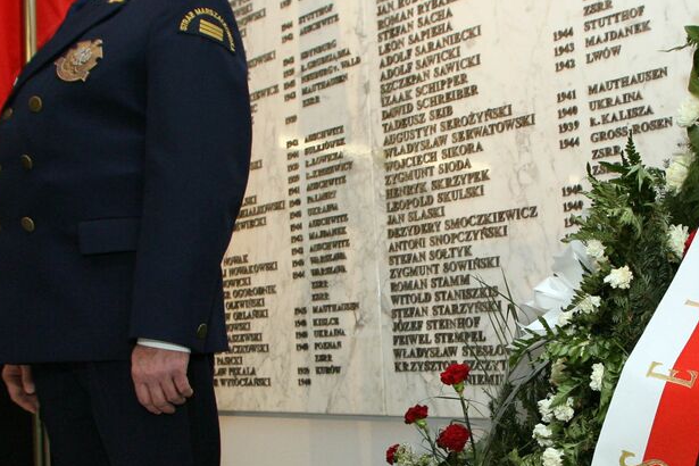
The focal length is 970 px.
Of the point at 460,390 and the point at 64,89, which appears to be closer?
the point at 460,390

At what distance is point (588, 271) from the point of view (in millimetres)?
1399

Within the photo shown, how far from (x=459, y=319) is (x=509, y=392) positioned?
87cm

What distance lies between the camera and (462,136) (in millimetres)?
2366

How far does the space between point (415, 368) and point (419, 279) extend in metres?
0.23

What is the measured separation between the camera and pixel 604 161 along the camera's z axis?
5.17 ft

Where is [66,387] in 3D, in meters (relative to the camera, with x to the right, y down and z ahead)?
(-0.47, 0.26, 1.66)

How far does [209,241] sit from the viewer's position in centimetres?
151

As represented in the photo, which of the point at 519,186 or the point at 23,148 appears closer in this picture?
the point at 23,148

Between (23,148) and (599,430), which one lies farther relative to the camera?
(23,148)

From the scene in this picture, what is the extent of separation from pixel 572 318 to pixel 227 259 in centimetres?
199

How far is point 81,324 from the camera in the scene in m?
1.57

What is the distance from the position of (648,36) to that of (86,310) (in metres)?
1.22

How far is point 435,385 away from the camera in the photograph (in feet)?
7.75

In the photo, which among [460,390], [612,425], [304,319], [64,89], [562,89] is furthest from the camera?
[304,319]

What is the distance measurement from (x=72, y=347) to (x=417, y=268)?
42.3 inches

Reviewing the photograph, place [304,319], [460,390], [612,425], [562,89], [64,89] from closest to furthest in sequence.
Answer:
1. [612,425]
2. [460,390]
3. [64,89]
4. [562,89]
5. [304,319]

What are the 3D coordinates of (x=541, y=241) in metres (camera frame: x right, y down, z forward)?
(0.43, 0.02, 2.14)

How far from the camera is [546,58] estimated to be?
2184 millimetres

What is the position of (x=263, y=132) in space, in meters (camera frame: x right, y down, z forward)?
(-0.26, -0.30, 3.07)

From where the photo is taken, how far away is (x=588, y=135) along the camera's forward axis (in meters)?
2.08

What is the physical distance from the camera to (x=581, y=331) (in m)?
1.31

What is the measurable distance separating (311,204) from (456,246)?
627 millimetres
